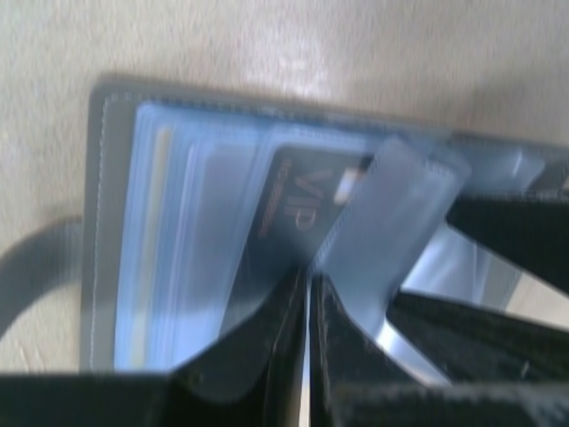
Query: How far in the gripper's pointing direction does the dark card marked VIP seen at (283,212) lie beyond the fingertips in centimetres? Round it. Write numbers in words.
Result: one centimetre
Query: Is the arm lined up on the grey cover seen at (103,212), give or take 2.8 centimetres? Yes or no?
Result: no
